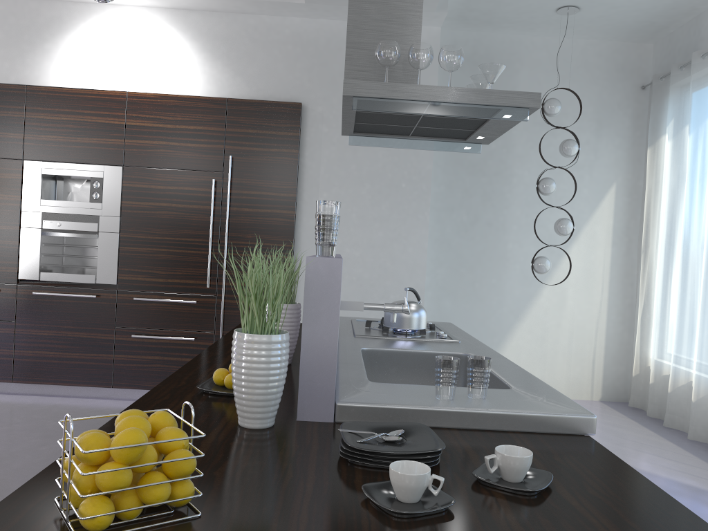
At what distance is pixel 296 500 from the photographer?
44.7 inches

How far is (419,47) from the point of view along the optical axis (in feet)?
9.42

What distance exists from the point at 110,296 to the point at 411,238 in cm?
248

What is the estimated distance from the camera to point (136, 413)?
112cm

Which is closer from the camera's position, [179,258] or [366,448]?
[366,448]

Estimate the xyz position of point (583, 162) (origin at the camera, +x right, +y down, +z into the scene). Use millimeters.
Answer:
(2234, -998, 5958)

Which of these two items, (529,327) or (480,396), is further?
(529,327)

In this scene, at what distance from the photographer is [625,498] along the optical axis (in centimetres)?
124

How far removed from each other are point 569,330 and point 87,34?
505cm

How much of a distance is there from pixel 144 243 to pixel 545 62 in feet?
13.4

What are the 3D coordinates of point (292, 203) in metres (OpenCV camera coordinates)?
(-0.50, -0.50, 4.97)

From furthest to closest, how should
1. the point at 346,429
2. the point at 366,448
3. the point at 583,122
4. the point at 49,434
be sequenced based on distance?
the point at 583,122 → the point at 49,434 → the point at 346,429 → the point at 366,448

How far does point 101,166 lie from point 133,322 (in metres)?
1.28

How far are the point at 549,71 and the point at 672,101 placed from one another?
1.15 m

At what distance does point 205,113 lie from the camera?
4938 millimetres

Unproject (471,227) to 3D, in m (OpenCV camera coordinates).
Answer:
(1.14, -0.37, 5.95)

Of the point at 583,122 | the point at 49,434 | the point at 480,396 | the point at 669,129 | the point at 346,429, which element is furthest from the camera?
the point at 583,122

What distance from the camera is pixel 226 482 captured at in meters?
1.20

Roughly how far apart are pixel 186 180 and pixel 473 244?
9.03 ft

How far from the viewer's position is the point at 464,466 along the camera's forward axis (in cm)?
138

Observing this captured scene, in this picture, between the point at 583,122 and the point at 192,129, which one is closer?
the point at 192,129

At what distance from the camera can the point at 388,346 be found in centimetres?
272

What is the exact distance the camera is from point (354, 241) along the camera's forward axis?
16.6 ft
